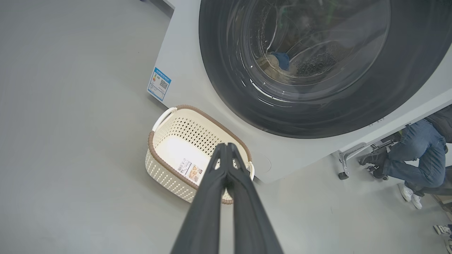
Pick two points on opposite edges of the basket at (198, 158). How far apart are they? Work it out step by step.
Real size ~ 24.2 cm
Opposite edges: (173, 193), (222, 125)
Size in pixels = sqrt((222 - 173)**2 + (193 - 125)**2) = 84 px
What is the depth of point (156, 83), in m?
0.58
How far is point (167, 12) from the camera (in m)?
1.15
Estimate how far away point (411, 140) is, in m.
1.24
